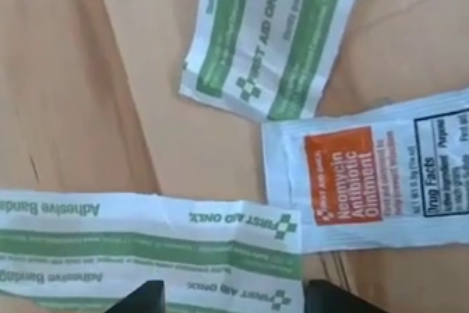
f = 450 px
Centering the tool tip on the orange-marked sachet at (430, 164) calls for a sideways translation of 4 cm to the right.
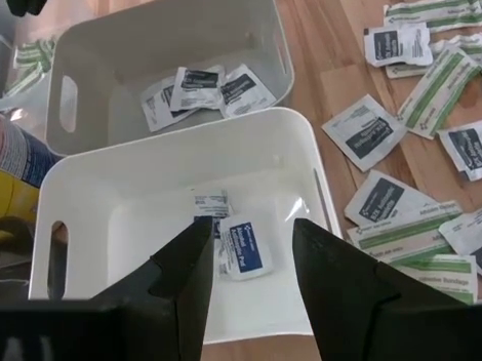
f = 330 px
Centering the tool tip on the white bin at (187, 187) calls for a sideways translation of 5 cm to the left.
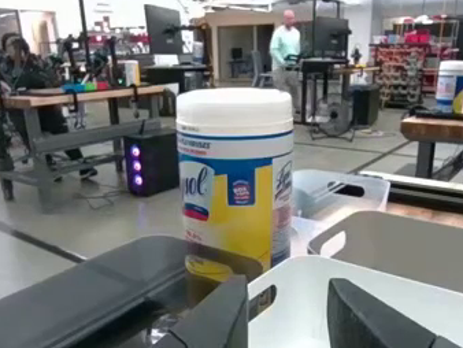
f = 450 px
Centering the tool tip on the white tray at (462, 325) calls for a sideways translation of 14 cm to the right.
